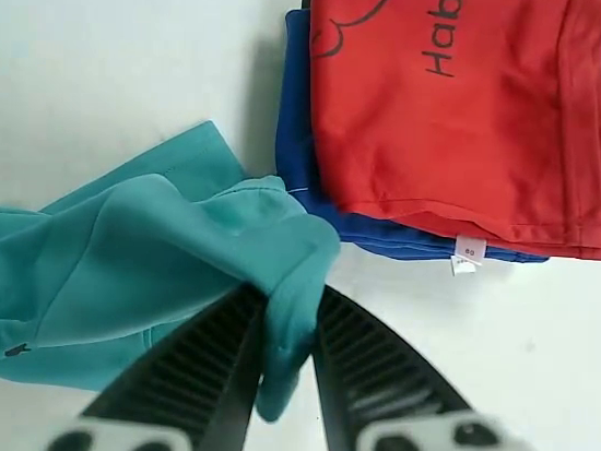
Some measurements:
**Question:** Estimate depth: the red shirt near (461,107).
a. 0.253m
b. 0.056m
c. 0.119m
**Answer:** a

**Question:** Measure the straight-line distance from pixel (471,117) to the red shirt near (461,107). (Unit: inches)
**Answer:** 0.3in

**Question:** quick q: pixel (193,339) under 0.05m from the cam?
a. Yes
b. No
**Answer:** b

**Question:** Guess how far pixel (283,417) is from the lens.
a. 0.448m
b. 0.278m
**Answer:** b

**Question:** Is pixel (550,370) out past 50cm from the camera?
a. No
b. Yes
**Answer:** a

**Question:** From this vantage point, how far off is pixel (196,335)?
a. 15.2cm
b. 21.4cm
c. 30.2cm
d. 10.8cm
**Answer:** d

